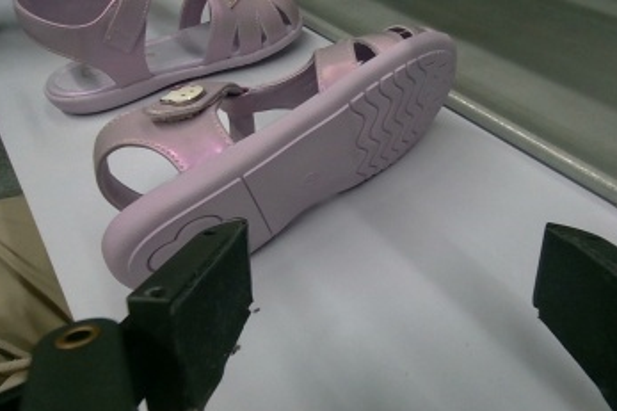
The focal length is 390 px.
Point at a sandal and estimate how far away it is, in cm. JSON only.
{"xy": [365, 96], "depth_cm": 15.0}
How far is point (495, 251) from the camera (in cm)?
17.4
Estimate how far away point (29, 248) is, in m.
0.300
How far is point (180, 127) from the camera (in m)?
0.143
